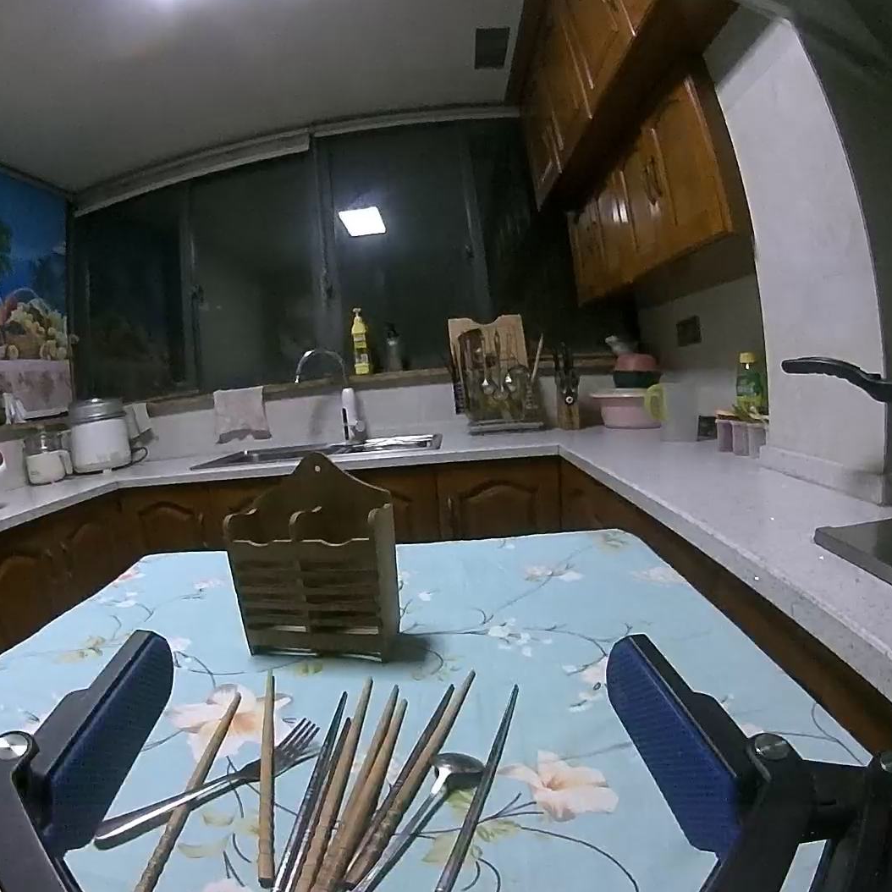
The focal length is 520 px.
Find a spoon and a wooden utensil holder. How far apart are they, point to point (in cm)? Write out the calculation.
Spoon: pixel (453, 769), depth ≈ 29.6 cm
Wooden utensil holder: pixel (312, 552), depth ≈ 45.1 cm
Difference across the image ≈ 16.3 cm
Depth difference = 45.1 - 29.6 = 15.5 cm
Straight-line distance = √(difference across the image² + depth difference²) = √(16.3² + 15.5²) = 22.5 cm
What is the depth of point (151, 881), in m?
0.20
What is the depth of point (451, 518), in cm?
150.6
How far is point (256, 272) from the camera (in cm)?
217.2
